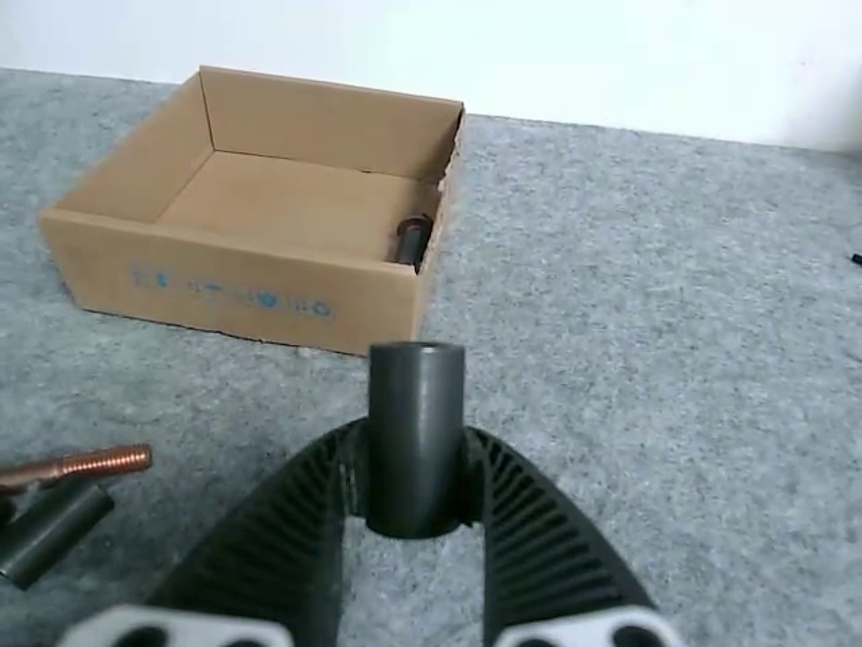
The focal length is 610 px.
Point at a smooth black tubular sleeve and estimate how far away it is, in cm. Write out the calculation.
Position in the image: (418, 376)
Edge pixels: (414, 538), (417, 343)
Size in pixels = √((417 − 414)² + (538 − 343)²) = 195 px
Real size ≈ 3.8 cm
Distance from the camera = focal length × real size / size in pixels = 610 × 3.8 / 195 = 11.9 cm
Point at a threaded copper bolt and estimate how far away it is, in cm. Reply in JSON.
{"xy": [124, 458], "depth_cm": 21.5}
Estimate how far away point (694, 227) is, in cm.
35.2
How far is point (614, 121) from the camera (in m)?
0.435
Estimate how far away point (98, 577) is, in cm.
19.0
